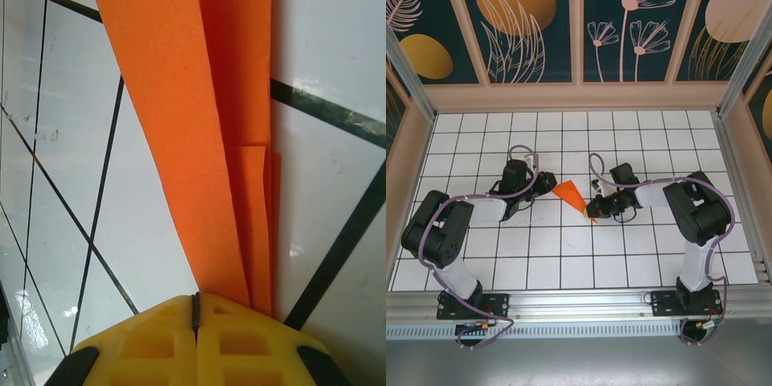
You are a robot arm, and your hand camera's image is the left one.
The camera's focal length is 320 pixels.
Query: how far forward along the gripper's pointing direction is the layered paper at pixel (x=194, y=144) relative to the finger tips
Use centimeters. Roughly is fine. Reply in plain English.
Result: That'd be 2cm.
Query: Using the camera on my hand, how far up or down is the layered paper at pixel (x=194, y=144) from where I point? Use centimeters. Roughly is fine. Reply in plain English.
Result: Offset is 5cm up.
